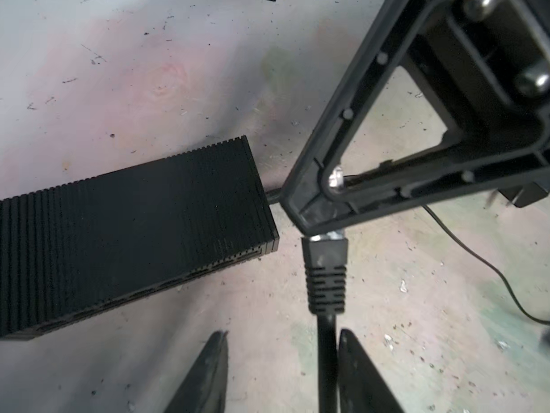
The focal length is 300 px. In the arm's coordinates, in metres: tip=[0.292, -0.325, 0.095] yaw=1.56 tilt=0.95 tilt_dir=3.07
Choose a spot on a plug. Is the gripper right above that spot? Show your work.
Plug: pixel (325, 262)
Going straight down, the gripper lands at: (261, 342)
Error right in the image ≈ 0.011 m
Error up in the image ≈ 0.018 m
Image right, in the arm's axes = (cos(yaw), sin(yaw)) = (cos(1.56), sin(1.56)) = (0.011, 1.000)
Image up, in the arm's axes = (-sin(yaw), cos(yaw)) = (-1.000, 0.011)
Move = error right × image right + error up × image up = 0.011 × (0.011, 1.000) + 0.018 × (-1.000, 0.011) = (-0.018, 0.011) m
New position = tip + move = (0.292, -0.325) + (-0.018, 0.011) = (0.274, -0.314) m
Distance to move = √((-0.018)² + 0.011²) = 0.021 m
Lined up (within 0.02 m)? 0.021 ≥ 0.02, so no
